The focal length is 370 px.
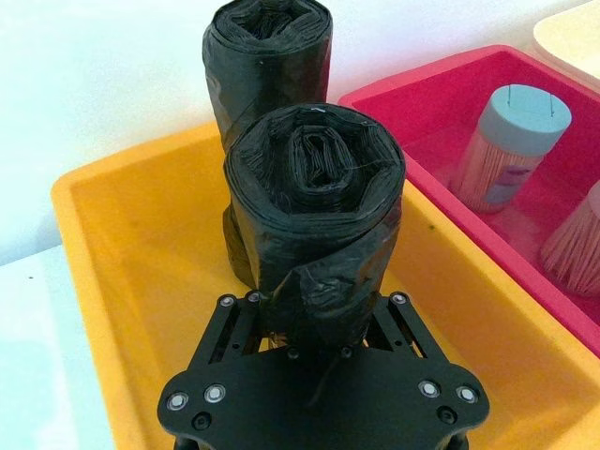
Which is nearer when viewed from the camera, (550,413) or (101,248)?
(550,413)

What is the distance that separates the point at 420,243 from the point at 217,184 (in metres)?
0.142

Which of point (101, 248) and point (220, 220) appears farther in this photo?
point (220, 220)

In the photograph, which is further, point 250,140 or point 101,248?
point 101,248

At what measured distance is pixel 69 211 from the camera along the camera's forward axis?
0.192 m

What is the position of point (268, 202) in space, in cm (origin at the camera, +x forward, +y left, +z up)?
(9.1, 0.8, 0.6)

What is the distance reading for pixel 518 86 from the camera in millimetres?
248

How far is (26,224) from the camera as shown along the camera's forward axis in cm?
24.1

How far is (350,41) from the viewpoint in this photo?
269mm

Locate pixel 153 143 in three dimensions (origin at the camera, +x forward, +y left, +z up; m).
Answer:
(0.224, 0.089, 0.050)

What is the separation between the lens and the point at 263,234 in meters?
0.093

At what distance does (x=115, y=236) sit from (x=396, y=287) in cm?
18.8

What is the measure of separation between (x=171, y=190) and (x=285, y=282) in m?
0.166

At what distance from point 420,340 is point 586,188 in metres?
0.261

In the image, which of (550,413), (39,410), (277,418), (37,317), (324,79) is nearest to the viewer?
(277,418)

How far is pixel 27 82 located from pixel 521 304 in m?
0.259

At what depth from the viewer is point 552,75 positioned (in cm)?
28.8

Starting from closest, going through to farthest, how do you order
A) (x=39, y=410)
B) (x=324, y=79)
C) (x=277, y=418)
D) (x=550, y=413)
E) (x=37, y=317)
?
(x=277, y=418)
(x=324, y=79)
(x=550, y=413)
(x=39, y=410)
(x=37, y=317)

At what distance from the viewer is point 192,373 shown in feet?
0.352

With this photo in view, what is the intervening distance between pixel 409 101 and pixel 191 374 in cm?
26.2

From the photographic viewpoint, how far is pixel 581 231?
0.218m

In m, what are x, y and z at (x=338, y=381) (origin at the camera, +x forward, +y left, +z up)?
(0.103, -0.011, -0.044)

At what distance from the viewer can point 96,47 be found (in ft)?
0.609
